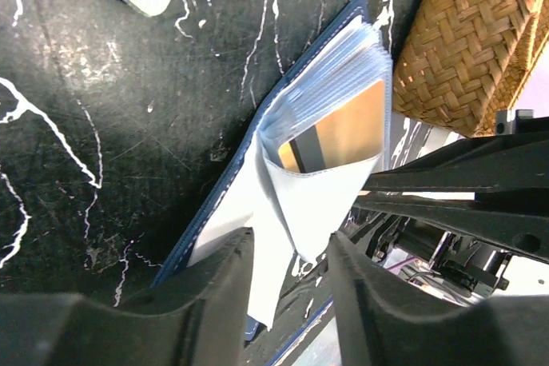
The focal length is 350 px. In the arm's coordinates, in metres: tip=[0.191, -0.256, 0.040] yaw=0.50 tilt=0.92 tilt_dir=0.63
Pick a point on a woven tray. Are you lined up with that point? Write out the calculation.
Woven tray: pixel (476, 40)
Where the gripper would land, going straight down: (256, 216)
Gap right in the image ≈ 0.152 m
Gap up in the image ≈ 0.044 m
Image right, in the arm's axes = (cos(yaw), sin(yaw)) = (cos(0.50), sin(0.50)) = (0.878, 0.479)
Image up, in the arm's axes = (-sin(yaw), cos(yaw)) = (-0.479, 0.878)
Move = gap right * image right + gap up * image up = 0.152 * (0.878, 0.479) + 0.044 * (-0.479, 0.878) = (0.112, 0.111) m
New position = tip + move = (0.191, -0.256) + (0.112, 0.111) = (0.303, -0.145) m
Length of the move = sqrt(0.112^2 + 0.111^2) = 0.158 m
Lined up (within 0.02 m)? 0.158 >= 0.02, so no
